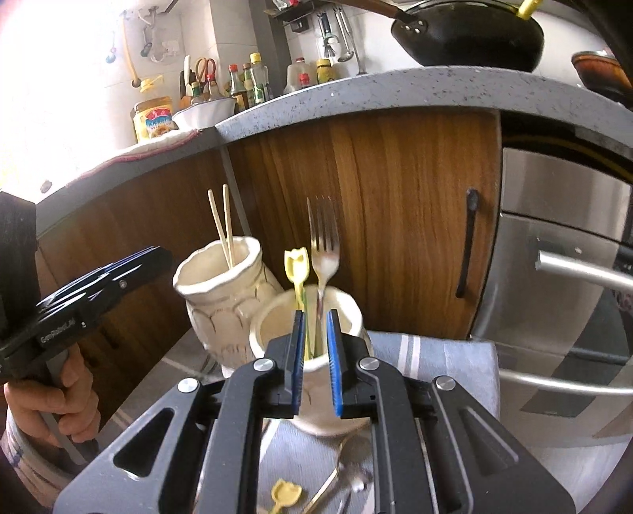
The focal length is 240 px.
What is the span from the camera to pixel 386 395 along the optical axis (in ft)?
0.20

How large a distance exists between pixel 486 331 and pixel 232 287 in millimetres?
373

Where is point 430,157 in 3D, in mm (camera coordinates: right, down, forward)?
(137, -119, 245)

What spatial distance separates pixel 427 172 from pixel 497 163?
0.291 feet

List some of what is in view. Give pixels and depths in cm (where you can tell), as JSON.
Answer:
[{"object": "striped grey cloth", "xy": [435, 356], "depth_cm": 23.8}, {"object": "small yellow utensil", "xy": [285, 492]}, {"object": "shorter cream cup", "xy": [348, 316], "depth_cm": 16.9}, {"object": "steel fork", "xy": [325, 245], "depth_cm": 19.4}, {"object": "yellow tulip-topped fork", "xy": [296, 262], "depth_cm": 19.2}, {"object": "spoon", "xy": [336, 475]}]

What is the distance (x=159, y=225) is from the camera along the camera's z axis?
375mm

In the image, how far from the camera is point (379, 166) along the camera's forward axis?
0.957 feet

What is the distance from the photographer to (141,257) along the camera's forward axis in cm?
13.1

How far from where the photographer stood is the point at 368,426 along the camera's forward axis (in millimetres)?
189

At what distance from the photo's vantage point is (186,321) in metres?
0.45

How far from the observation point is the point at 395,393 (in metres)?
0.06

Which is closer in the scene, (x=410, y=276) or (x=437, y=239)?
(x=437, y=239)

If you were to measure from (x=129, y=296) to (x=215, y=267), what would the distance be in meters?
0.27

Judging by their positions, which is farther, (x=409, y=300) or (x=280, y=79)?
(x=280, y=79)

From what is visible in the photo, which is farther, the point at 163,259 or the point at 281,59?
the point at 281,59

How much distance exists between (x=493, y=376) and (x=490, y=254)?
15.3 cm

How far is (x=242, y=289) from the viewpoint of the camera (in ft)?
0.59

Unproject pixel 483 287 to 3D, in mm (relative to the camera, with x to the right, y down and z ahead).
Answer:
(238, 39, 280)
